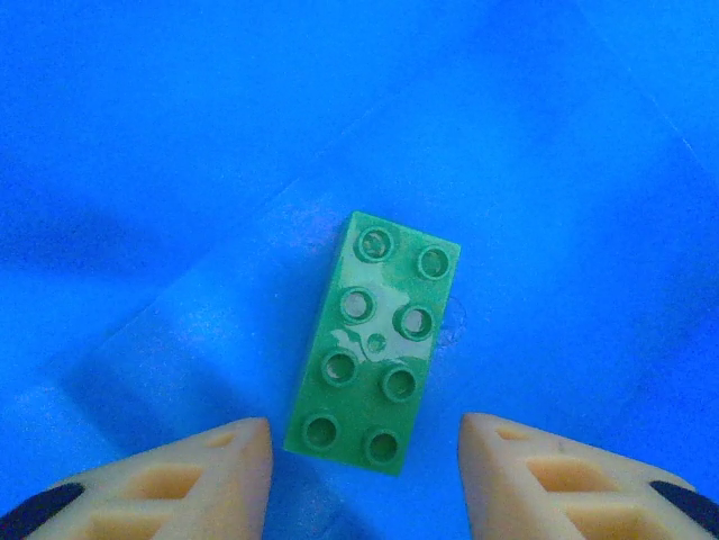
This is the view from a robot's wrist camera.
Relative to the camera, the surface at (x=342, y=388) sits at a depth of 10.9 centimetres.
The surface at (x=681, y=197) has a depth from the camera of 15.3 centimetres.
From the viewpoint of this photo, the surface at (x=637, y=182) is 15.1 centimetres away.
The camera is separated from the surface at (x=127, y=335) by 11.8 centimetres.
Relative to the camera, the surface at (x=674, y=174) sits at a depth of 15.4 centimetres.
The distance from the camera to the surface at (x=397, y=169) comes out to 13.5 centimetres.
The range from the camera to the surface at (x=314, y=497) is 12.7 centimetres.
